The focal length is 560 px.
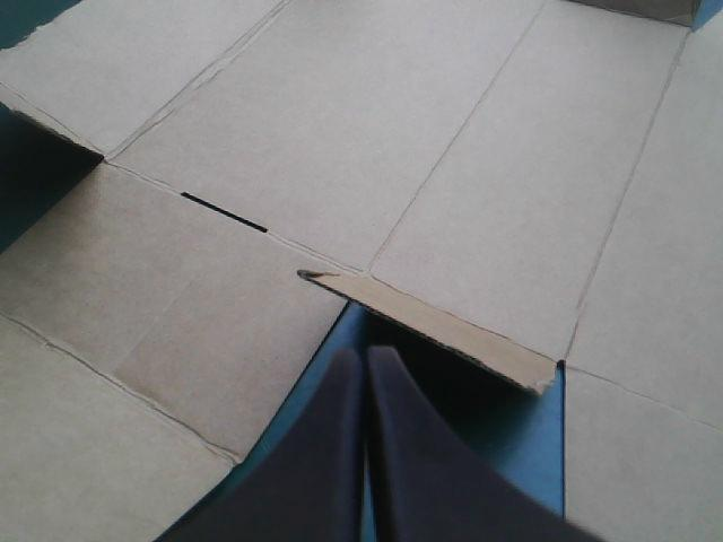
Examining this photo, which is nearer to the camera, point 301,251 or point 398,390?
point 398,390

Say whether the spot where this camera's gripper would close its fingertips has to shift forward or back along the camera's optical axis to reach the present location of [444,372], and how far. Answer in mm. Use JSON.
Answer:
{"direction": "forward", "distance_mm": 132}

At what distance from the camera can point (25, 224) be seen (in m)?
0.319

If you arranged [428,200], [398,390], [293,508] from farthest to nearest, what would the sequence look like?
[428,200], [398,390], [293,508]

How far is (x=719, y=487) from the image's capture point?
0.214m

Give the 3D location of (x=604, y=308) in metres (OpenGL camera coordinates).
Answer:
(0.115, -0.031, -0.262)

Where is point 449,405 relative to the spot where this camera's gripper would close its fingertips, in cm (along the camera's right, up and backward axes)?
(3.8, -3.9, -12.2)

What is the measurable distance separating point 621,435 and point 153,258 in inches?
9.34

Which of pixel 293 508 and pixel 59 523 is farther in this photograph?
pixel 59 523

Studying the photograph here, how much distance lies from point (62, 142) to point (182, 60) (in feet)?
0.334

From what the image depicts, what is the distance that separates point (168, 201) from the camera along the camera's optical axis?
323mm

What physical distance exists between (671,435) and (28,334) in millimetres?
293

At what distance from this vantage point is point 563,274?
274 mm

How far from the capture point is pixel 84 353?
0.268 m

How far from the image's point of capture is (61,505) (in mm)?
228

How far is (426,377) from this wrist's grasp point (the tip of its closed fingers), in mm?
137

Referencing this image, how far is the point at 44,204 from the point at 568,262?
292mm

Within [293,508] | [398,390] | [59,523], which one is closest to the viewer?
[293,508]

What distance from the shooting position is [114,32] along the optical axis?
1.415 feet

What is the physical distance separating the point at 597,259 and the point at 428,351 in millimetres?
97

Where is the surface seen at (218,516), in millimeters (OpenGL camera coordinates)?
(-15, -31, -63)

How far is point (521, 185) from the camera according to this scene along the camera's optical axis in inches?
12.23

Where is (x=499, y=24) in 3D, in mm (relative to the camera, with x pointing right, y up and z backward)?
(102, 157, -403)

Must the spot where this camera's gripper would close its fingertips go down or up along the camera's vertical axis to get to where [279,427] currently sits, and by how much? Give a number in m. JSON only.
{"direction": "down", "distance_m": 0.048}

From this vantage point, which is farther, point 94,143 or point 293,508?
point 94,143

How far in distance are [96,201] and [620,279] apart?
0.940ft

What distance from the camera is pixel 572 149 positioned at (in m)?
0.325
